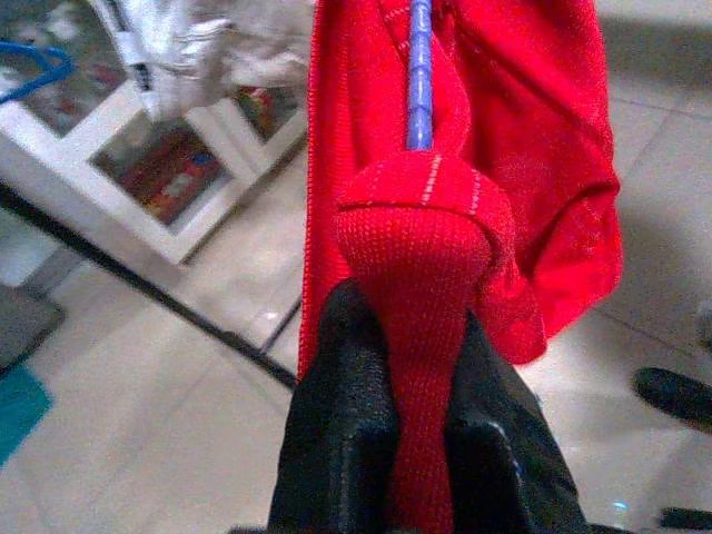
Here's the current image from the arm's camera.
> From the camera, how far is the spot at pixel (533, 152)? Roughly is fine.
Looks like 0.14 meters.
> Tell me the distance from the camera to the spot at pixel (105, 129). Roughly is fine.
It's roughly 0.91 meters from the lens.
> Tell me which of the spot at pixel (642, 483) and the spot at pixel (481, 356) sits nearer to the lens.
That's the spot at pixel (481, 356).
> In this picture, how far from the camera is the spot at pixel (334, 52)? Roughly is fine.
It's roughly 0.13 meters from the lens.
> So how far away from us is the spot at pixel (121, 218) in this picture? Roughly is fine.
It's roughly 1.01 meters from the lens.
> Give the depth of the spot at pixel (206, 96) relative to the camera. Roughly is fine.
Close to 0.59 meters.
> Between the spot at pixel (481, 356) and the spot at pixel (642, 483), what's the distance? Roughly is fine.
They're about 0.83 meters apart.
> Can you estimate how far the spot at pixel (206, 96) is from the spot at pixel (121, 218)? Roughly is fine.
roughly 0.54 meters
